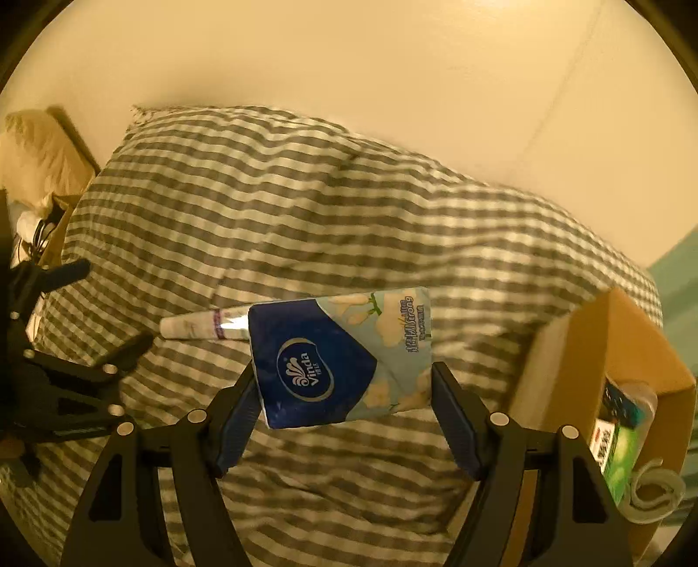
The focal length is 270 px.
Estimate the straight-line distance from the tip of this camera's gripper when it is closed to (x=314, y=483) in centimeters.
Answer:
11.1

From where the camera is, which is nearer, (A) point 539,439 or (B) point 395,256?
(A) point 539,439

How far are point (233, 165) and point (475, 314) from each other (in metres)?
0.266

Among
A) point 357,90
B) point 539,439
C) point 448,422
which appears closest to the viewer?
point 539,439

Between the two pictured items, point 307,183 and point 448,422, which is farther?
point 307,183

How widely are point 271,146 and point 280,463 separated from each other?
0.949 ft

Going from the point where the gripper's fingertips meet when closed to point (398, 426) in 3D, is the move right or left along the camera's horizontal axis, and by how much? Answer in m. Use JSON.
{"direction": "right", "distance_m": 0.037}

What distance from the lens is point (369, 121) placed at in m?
0.263

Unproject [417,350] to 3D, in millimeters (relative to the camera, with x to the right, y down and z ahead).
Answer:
(28, 23, 103)

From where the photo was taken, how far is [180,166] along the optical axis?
22.7 cm

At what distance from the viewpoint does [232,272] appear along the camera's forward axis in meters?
0.225

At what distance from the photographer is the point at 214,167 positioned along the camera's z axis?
0.755 ft

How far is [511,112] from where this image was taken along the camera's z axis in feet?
0.591

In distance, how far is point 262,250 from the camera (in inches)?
8.99

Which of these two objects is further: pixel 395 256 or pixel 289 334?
pixel 395 256

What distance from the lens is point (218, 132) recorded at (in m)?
0.237

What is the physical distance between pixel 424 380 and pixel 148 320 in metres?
0.250

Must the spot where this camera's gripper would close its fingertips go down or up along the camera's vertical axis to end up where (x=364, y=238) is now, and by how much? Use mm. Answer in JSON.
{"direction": "up", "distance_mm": 84}

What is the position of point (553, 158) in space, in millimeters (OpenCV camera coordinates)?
(216, -143, 194)

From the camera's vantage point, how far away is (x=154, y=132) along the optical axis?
24.0 cm

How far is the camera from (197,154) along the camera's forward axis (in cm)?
23.0

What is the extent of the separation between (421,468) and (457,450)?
0.410 ft

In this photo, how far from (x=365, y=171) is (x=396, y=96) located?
0.316ft

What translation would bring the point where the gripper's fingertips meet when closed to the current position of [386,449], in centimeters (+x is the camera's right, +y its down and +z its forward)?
(2.8, 8.0, 4.7)

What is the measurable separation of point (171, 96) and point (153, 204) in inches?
9.56

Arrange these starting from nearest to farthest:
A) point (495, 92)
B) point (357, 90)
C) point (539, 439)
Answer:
point (539, 439) < point (495, 92) < point (357, 90)

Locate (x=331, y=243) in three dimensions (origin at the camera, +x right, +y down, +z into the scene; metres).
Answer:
(-0.015, -0.043, 0.230)
